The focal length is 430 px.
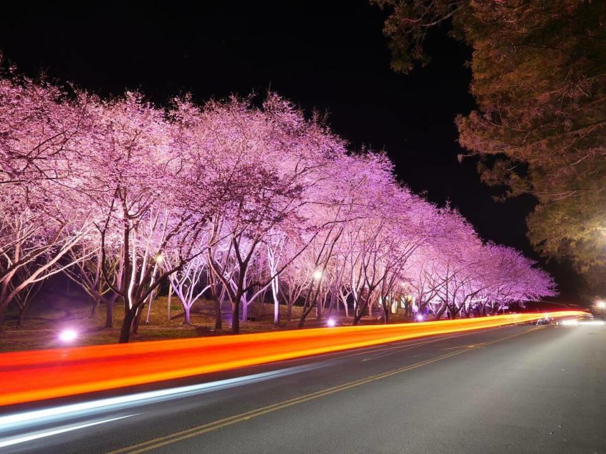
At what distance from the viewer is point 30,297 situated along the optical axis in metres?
36.5

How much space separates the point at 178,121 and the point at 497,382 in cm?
1568

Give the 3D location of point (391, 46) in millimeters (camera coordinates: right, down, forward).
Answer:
(2297, -4683, 11172)

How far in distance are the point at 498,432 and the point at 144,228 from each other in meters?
20.5

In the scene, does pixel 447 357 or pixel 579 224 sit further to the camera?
pixel 579 224

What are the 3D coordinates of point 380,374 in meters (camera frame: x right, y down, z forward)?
(1.86, 3.57, 10.40)

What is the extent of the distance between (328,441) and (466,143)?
12288mm

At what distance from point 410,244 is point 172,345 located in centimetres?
3078

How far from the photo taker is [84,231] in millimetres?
20000

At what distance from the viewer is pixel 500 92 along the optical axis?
1417 centimetres

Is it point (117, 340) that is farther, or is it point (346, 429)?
point (117, 340)

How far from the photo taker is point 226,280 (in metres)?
26.6

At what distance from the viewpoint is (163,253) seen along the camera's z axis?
23.7 m

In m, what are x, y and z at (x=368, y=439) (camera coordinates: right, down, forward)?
(0.83, 2.68, 5.45)

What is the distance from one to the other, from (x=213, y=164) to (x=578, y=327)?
109 ft

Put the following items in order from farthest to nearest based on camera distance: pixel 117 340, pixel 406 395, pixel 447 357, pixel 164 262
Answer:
1. pixel 164 262
2. pixel 117 340
3. pixel 447 357
4. pixel 406 395

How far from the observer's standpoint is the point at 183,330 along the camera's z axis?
26516 mm

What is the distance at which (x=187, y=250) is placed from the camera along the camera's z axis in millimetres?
22906

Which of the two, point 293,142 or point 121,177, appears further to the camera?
point 293,142

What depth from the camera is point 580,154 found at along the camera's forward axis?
12945mm

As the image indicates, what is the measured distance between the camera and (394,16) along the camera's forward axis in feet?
35.3

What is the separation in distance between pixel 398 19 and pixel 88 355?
10.4 meters

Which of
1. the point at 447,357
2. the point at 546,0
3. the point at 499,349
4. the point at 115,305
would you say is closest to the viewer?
the point at 546,0
